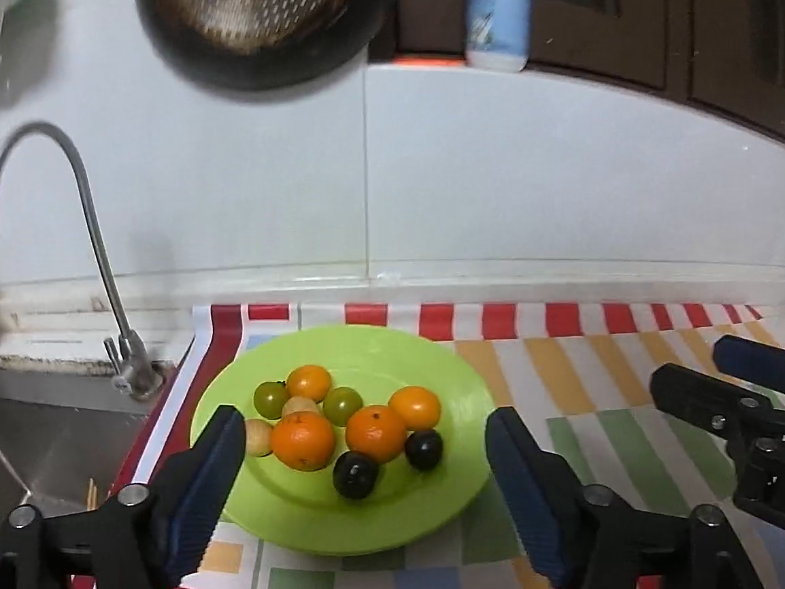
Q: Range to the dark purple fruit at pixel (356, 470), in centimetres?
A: 23.3 centimetres, roughly.
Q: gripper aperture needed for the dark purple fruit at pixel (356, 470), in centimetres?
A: I'd estimate 2.6 centimetres.
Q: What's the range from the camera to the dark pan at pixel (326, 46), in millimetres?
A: 274 millimetres or so.
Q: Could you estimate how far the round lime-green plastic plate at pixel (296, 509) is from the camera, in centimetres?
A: I'd say 22.6 centimetres.
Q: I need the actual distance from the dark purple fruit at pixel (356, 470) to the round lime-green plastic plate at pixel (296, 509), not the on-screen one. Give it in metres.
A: That's roughly 0.044 metres.
